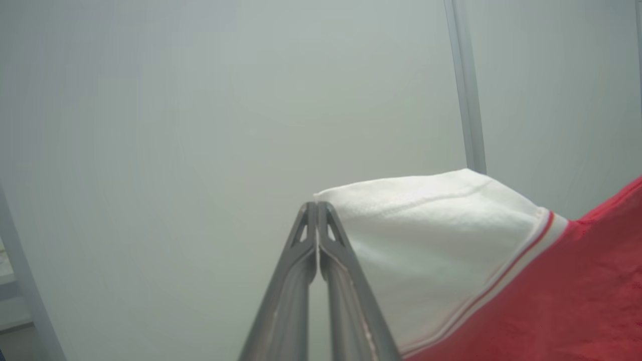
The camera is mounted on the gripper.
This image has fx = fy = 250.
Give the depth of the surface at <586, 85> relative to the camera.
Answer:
Roughly 61 cm
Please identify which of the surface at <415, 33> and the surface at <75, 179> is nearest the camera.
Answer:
The surface at <75, 179>
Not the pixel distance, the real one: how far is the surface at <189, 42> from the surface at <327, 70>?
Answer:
Roughly 24 cm
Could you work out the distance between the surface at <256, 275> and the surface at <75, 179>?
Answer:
Roughly 35 cm
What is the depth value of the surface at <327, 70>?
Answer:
Roughly 46 cm
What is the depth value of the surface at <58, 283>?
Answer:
Roughly 38 cm
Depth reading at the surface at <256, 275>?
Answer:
Roughly 48 cm
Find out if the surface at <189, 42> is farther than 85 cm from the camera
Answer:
No
